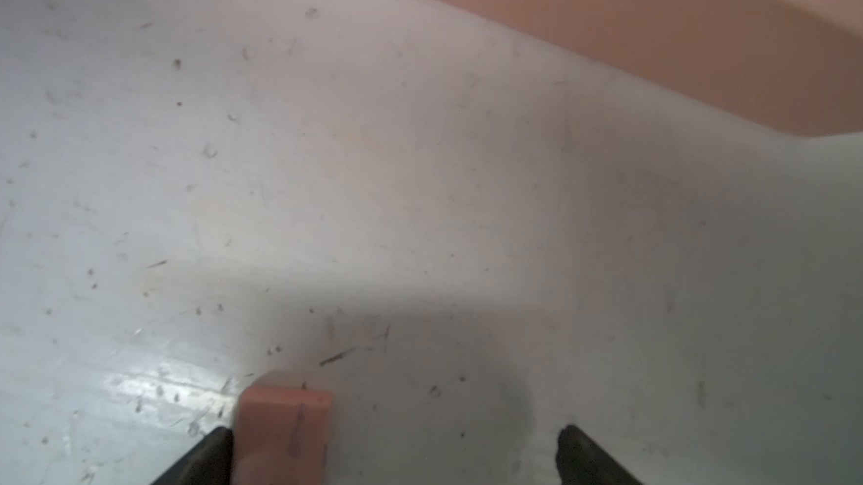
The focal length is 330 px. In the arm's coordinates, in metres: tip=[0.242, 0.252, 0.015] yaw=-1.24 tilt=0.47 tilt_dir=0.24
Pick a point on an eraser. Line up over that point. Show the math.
Eraser: at (285, 455)
Where the gripper would land: (397, 432)
Error right in the picture ≈ -0.030 m
Error up in the picture ≈ 0.001 m
Picture right, in the arm's axes = (cos(yaw), sin(yaw)) = (cos(-1.24), sin(-1.24)) = (0.325, -0.946)
Picture up, in the arm's axes = (-sin(yaw), cos(yaw)) = (0.946, 0.325)
Move = error right · picture right + error up · picture up = -0.030 · (0.325, -0.946) + 0.001 · (0.946, 0.325) = (-0.009, 0.029) m
Target = tip + move = (0.242, 0.252) + (-0.009, 0.029) = (0.233, 0.281) m
Length of the move = √((-0.009)² + 0.029²) = 0.030 m
Lined up before the move (within 0.02 m)? 0.030 ≥ 0.02, so no
